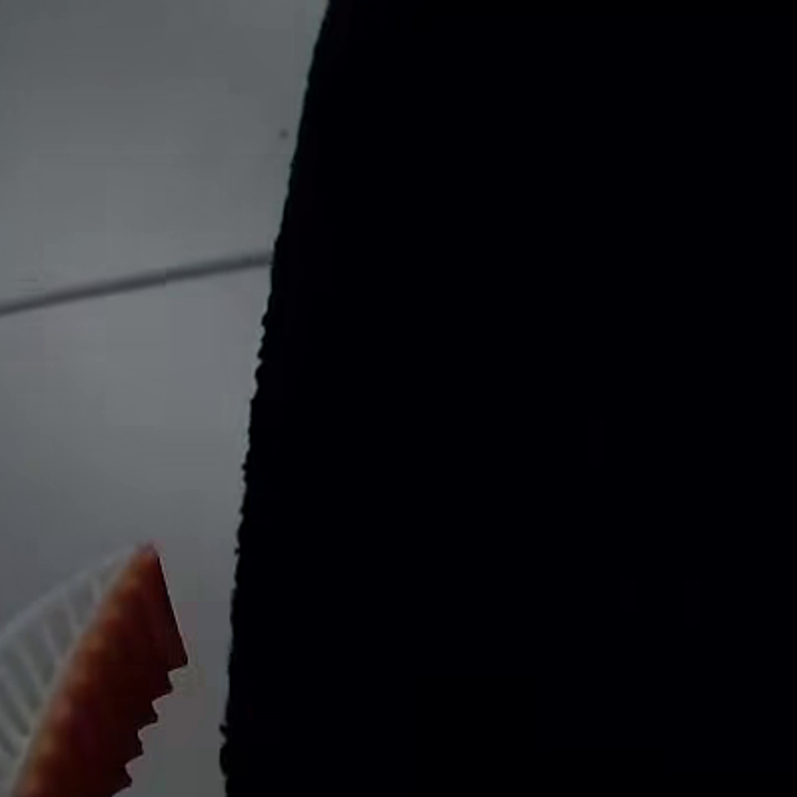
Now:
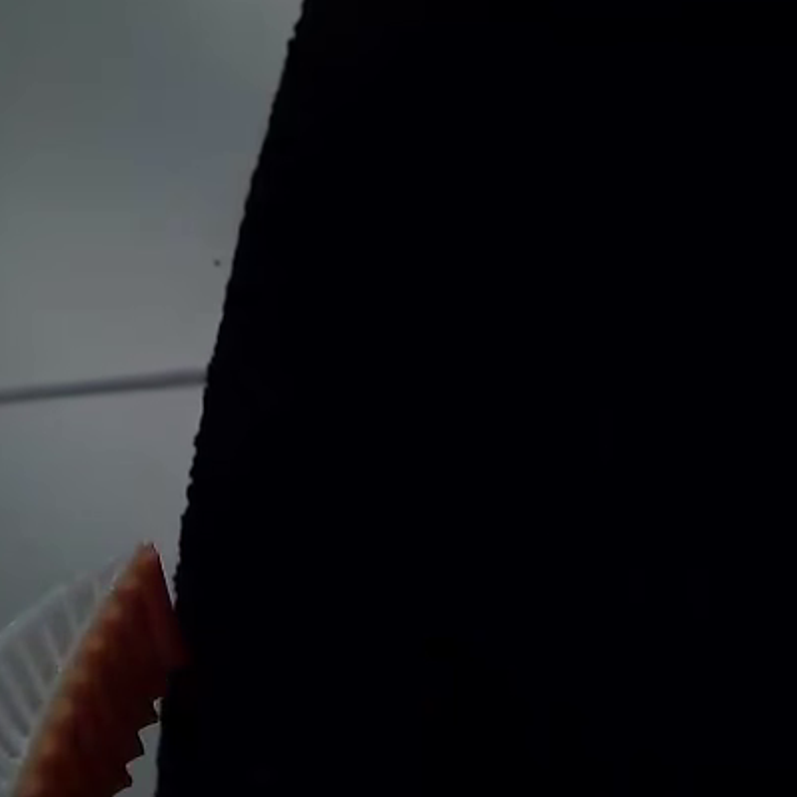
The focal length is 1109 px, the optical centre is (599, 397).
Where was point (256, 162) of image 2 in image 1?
[312, 45]
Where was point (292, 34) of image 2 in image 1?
out of view
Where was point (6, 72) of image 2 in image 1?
out of view
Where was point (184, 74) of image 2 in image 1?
out of view
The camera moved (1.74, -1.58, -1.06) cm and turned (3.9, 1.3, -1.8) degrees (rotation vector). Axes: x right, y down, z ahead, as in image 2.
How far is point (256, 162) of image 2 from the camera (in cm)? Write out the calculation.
Same point in image 1: (312, 45)
Lens distortion: too large to triangulate
Estimated depth ≈ 34.4 cm
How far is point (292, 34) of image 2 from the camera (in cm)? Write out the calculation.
Same point in image 1: out of view, so can't triangulate
Estimated depth ≈ 37.6 cm
